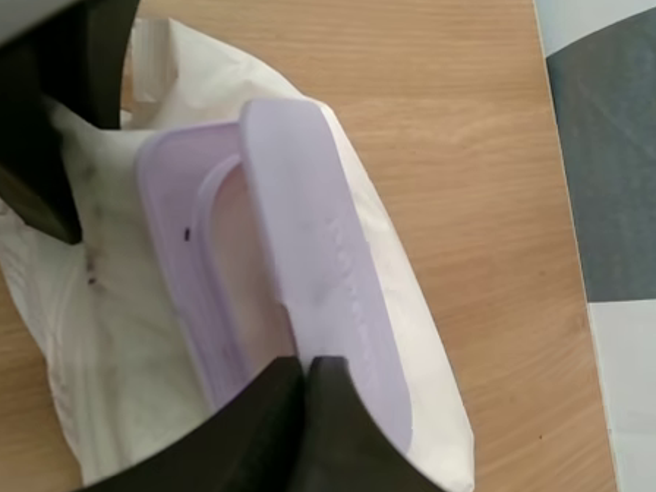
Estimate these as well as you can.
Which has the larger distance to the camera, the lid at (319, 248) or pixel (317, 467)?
For the lid at (319, 248) versus pixel (317, 467), the deeper object is the lid at (319, 248).
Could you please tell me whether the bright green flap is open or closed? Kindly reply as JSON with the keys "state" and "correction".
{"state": "open", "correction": "The flap is pale purple, not bright green."}
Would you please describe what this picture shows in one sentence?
A white soft pack with a partly open pale purple plastic lid lies on a wood-grain surface, with dark gripper parts reaching in from the left and bottom edges.
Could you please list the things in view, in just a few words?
White pack, purple lid, wood-grain surface, dark gripper parts, grey and white area.
